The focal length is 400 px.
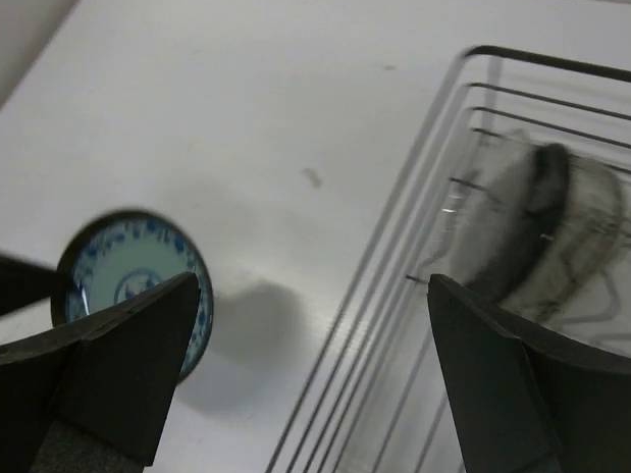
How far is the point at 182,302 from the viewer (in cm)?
13.5

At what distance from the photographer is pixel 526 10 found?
46.1cm

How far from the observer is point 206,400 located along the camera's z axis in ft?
1.342

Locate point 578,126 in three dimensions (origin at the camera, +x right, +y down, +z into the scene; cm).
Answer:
(27.2, -11.3, 40.0)

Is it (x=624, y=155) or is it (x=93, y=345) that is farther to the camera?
(x=624, y=155)

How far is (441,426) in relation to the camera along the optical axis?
346mm

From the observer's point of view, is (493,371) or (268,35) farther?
(268,35)

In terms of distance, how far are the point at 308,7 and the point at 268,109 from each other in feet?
0.560

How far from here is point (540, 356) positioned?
7.2 centimetres

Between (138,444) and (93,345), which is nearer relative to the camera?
(93,345)

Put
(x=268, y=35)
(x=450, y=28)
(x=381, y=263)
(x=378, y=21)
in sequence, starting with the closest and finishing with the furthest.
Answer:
(x=381, y=263), (x=450, y=28), (x=378, y=21), (x=268, y=35)

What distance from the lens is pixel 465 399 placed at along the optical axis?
10.7cm

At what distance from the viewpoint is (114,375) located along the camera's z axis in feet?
0.307

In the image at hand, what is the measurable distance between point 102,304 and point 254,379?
159 millimetres

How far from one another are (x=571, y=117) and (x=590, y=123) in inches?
0.75

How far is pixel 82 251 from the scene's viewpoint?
339mm

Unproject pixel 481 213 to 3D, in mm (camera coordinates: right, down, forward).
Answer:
(147, -20, 350)

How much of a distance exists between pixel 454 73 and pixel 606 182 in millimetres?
252

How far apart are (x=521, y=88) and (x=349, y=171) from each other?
21.2 cm

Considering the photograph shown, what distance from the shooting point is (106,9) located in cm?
66.7

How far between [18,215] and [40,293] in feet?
1.020

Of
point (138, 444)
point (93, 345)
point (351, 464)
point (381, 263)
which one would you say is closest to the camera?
point (93, 345)

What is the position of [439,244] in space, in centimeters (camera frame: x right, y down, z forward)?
(12.5, 0.8, 39.9)
